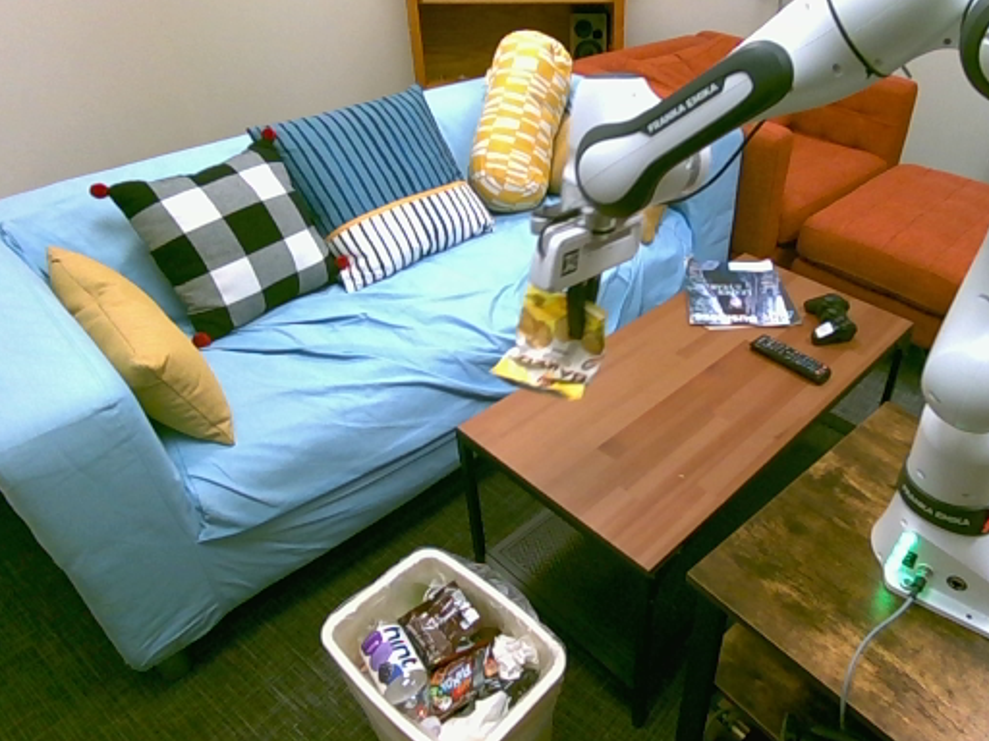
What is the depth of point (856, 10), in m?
0.659
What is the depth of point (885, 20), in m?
0.655
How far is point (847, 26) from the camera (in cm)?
66.7
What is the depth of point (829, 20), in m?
0.673
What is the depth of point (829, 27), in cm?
67.5
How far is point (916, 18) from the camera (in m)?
0.652
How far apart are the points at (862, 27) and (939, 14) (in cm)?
6.4
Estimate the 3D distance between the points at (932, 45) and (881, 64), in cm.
4.4
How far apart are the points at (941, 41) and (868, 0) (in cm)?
8.0
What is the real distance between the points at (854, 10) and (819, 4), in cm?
3.3
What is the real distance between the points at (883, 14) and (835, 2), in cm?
4.3
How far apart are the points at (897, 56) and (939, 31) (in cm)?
3.9
